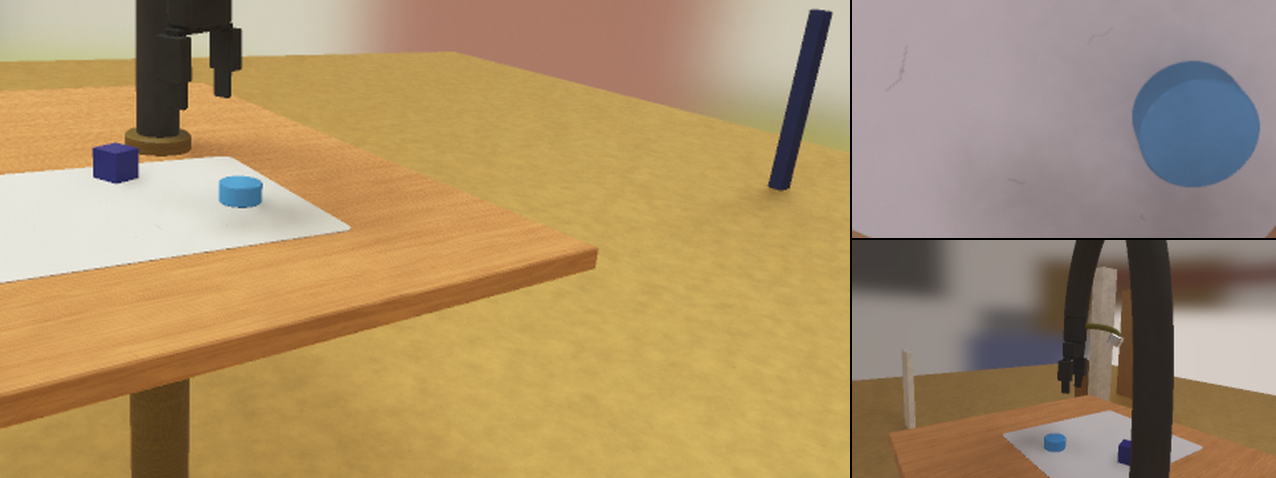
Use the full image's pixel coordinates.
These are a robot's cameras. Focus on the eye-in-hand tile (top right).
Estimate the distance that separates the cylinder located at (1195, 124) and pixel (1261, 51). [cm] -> 4.7 centimetres.
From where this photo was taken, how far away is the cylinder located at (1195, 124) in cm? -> 24.0 centimetres.
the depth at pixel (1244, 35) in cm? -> 25.0 centimetres.
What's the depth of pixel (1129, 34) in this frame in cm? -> 24.8 centimetres.
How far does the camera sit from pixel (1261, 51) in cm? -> 25.3 centimetres.
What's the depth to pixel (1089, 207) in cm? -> 28.4 centimetres.
